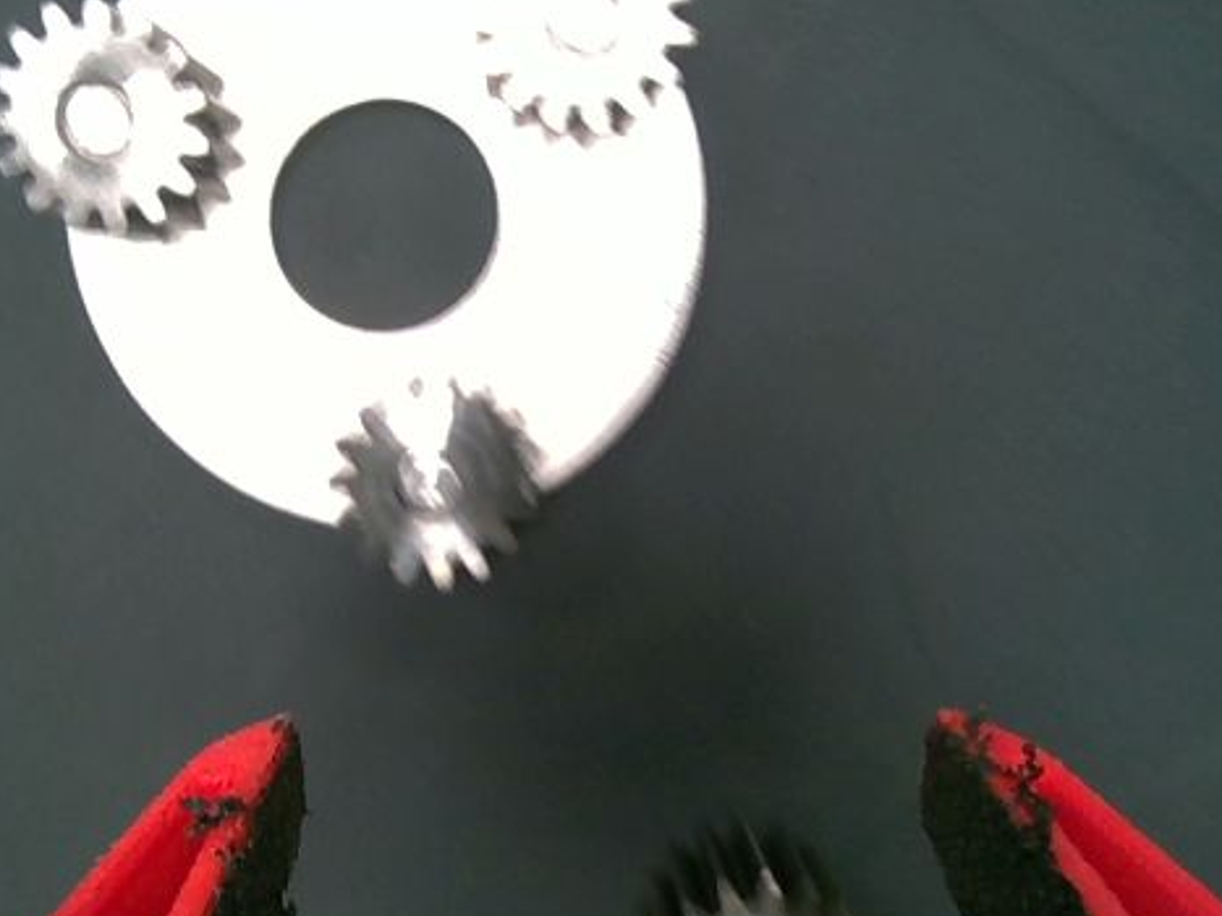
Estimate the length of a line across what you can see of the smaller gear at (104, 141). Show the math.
Actual span ≈ 3.7 cm
Endpoints: (66, 219), (160, 31)
Span in pixels = √((160 - 66)² + (219 - 31)²) = 210 px
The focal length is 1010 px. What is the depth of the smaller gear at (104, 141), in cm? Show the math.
Distance = focal length × actual span / span in pixels = 1010 × 3.7 / 210 = 17.8 cm
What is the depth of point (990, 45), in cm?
21.1
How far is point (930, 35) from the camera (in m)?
0.210
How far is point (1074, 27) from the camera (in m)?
0.211
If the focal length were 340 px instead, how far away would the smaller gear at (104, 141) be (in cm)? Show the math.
Distance = focal length × actual span / span in pixels = 340 × 3.7 / 210 = 6.0 cm
